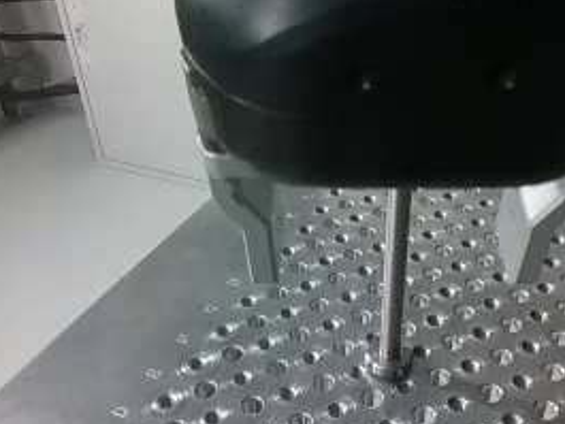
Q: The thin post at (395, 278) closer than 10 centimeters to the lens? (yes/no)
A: No.
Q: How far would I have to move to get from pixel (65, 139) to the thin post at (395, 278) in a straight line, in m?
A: Approx. 1.816 meters.
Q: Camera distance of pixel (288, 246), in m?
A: Approx. 0.322 meters.
